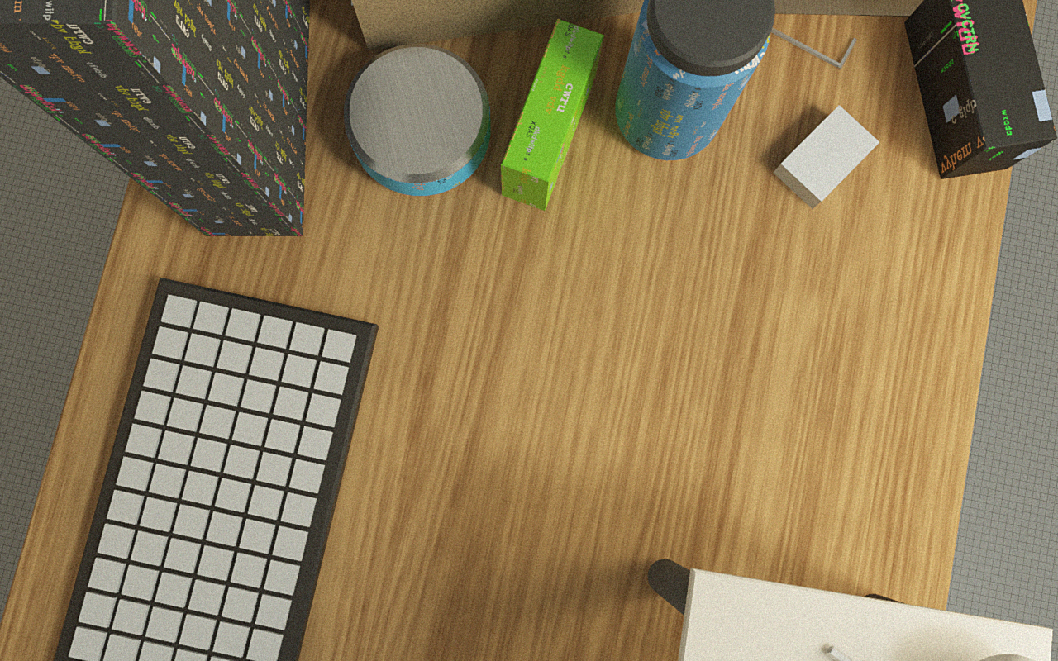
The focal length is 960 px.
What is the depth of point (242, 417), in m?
0.548
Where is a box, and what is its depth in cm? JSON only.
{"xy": [979, 84], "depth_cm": 54.2}
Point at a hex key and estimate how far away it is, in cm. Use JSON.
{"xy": [817, 53], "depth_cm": 60.1}
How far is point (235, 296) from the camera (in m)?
0.561
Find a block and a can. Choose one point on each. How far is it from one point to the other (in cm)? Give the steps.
Block: pixel (826, 157), depth ≈ 57.6 cm
Can: pixel (418, 119), depth ≈ 55.7 cm
Difference in the image plane ≈ 24.2 cm
Depth difference = 57.6 - 55.7 = 1.9 cm
Straight-line distance = √(difference in the image plane² + depth difference²) = √(24.2² + 1.9²) = 24.3 cm
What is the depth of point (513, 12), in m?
0.579
